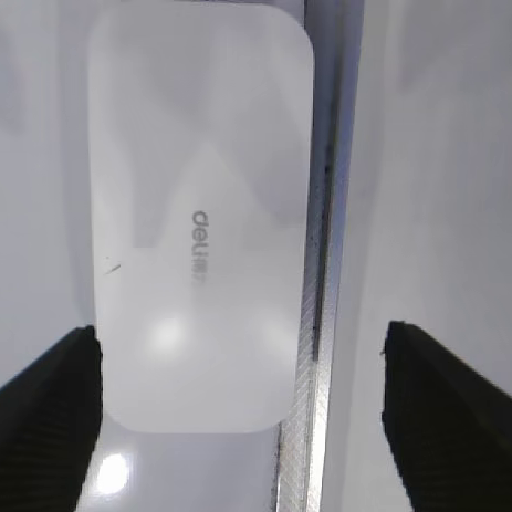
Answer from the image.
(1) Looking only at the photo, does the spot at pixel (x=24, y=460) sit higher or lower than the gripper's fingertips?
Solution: The spot at pixel (x=24, y=460) is lower in the photo.
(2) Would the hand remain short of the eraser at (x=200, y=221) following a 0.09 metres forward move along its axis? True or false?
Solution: false
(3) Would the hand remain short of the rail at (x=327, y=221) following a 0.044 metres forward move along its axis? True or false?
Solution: true
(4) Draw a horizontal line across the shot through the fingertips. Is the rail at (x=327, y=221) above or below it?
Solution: In the shot, the rail at (x=327, y=221) is above the fingertips.
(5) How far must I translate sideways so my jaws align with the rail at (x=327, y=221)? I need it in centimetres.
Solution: The sideways correction needed to align the end effector with the rail at (x=327, y=221) is 3.3 centimetres right.
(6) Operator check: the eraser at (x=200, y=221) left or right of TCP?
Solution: With the gripper as reference, the eraser at (x=200, y=221) sits to the left.
